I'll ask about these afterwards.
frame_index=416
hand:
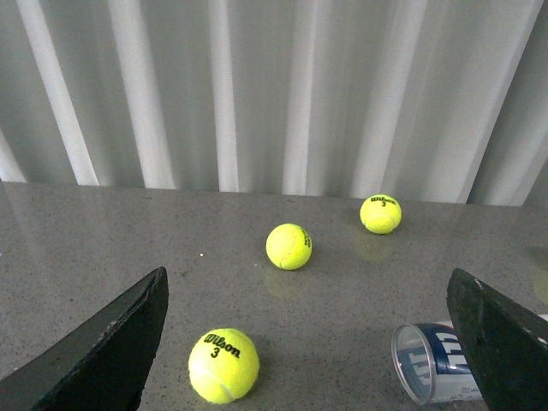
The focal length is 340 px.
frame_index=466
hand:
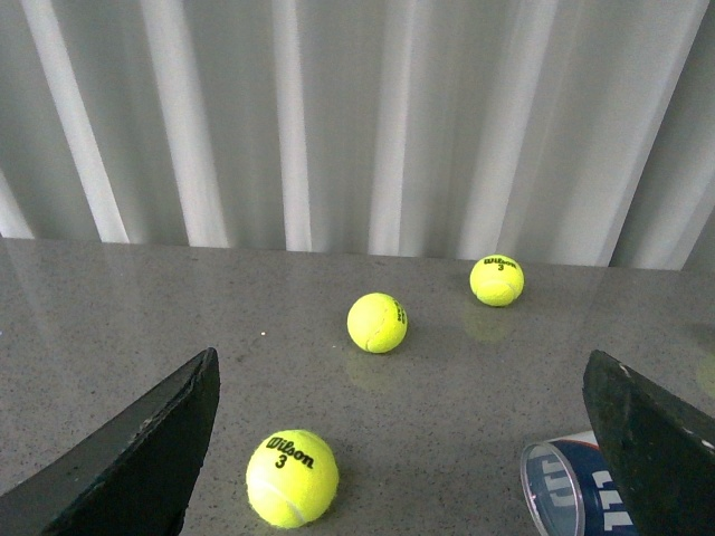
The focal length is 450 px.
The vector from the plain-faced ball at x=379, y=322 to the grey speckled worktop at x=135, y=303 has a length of thirty-two centimetres.
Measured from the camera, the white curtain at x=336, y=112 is sixty-one centimetres away.
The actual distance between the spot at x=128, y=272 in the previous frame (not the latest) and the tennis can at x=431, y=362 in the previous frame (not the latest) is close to forty centimetres.
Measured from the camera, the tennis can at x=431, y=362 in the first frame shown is thirty centimetres away.
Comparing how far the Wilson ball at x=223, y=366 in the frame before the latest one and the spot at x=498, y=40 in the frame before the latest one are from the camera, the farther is the spot at x=498, y=40 in the frame before the latest one.
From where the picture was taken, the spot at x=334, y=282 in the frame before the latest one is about fifty centimetres away.
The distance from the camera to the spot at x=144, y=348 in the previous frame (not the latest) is eight centimetres.
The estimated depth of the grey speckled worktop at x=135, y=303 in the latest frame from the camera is fifty-seven centimetres.
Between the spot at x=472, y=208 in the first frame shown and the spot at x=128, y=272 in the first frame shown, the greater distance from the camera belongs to the spot at x=472, y=208 in the first frame shown.
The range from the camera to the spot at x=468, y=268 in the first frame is fifty-four centimetres.
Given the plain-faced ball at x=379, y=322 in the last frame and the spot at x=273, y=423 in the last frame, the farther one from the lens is the plain-faced ball at x=379, y=322 in the last frame.
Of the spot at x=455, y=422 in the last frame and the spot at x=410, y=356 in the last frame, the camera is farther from the spot at x=410, y=356 in the last frame.
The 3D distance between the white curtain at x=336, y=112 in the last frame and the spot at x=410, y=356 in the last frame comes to thirty-four centimetres.
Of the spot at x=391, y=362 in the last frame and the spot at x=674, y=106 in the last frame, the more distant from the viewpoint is the spot at x=674, y=106 in the last frame.
